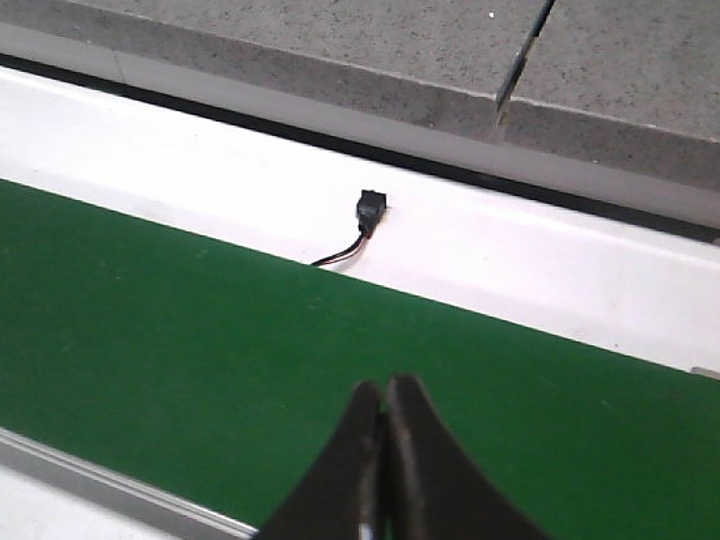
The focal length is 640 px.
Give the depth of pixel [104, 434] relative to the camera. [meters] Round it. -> I'd estimate 0.32 m.
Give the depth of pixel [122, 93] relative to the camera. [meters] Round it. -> I'd estimate 0.62 m.
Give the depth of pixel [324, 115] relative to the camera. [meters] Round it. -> I'd estimate 0.54 m.
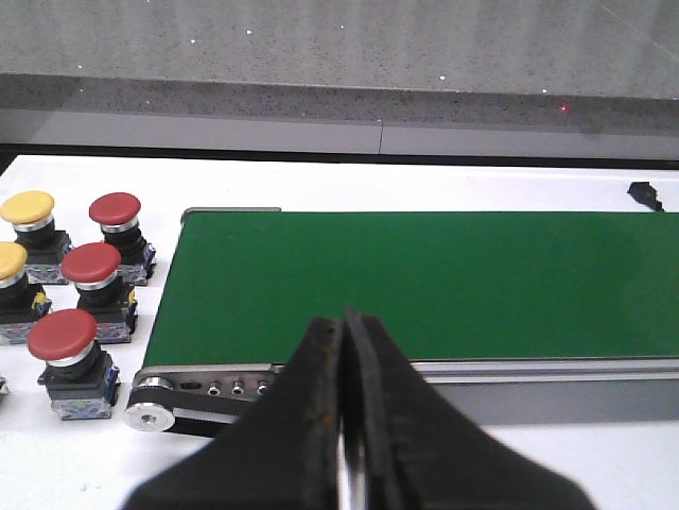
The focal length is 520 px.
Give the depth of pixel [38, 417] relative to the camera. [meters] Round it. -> I'd estimate 0.35 m.
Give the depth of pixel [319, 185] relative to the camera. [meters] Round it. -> I'd estimate 0.57 m.
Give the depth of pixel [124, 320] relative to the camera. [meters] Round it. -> I'd estimate 0.39 m.
